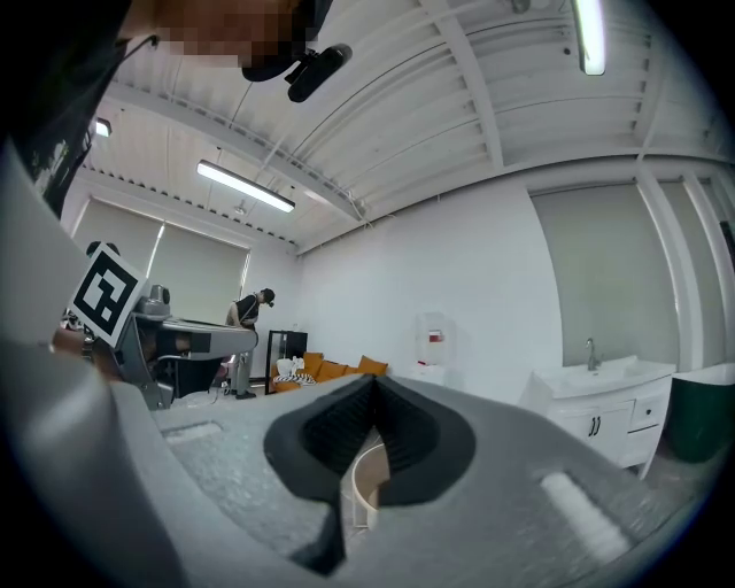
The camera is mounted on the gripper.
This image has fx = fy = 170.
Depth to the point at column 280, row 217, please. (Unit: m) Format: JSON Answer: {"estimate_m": 2.65}
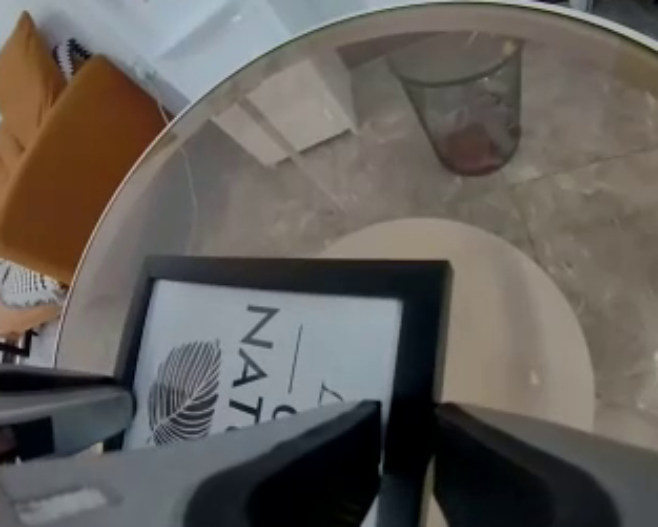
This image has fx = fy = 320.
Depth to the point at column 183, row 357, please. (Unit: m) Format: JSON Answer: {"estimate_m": 0.16}
